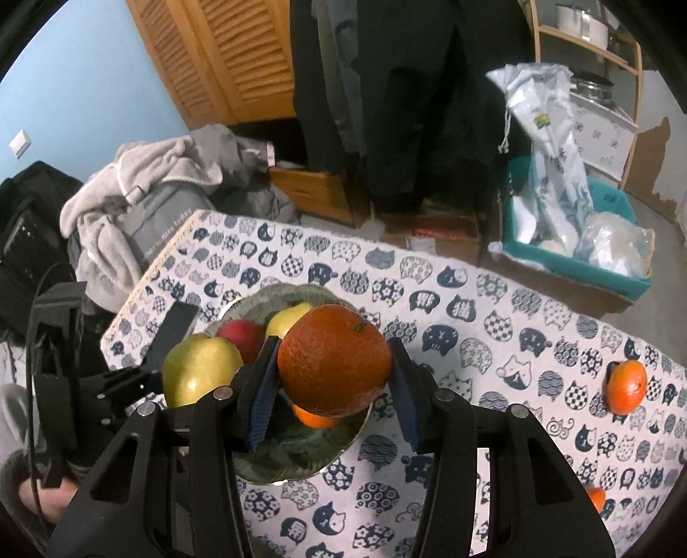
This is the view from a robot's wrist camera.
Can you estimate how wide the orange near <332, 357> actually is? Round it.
Roughly 4 cm.

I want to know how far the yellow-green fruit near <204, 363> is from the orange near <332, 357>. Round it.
Roughly 12 cm.

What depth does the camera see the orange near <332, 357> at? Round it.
Roughly 9 cm.

